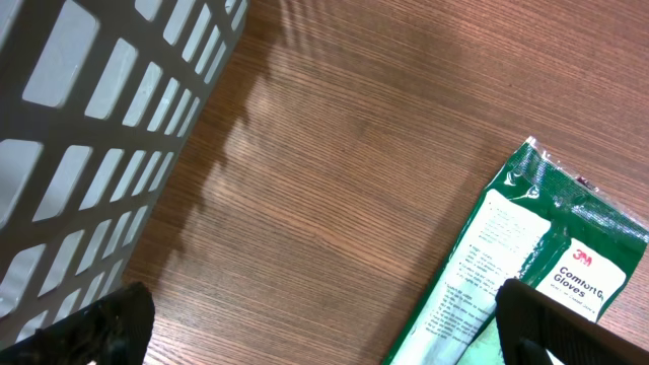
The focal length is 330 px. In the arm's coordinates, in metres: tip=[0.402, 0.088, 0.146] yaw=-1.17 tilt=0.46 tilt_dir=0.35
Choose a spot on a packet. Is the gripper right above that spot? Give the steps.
Packet: pixel (549, 234)
Spot straight below the gripper: (319, 228)
Offset right in the picture ≈ 0.172 m
Offset up in the picture ≈ -0.002 m
Picture right, in the arm's axes = (cos(yaw), sin(yaw)) = (cos(-1.17), sin(-1.17)) = (0.390, -0.921)
Picture up, in the arm's axes = (-sin(yaw), cos(yaw)) = (0.921, 0.390)
Move = offset right × picture right + offset up × picture up = 0.172 × (0.390, -0.921) + (-0.002) × (0.921, 0.390) = (0.065, -0.159) m
New position = tip + move = (0.402, 0.088) + (0.065, -0.159) = (0.467, -0.071) m
Length of the move = √(0.065² + (-0.159)²) = 0.172 m
Lined up (within 0.02 m)? 0.172 ≥ 0.02, so no
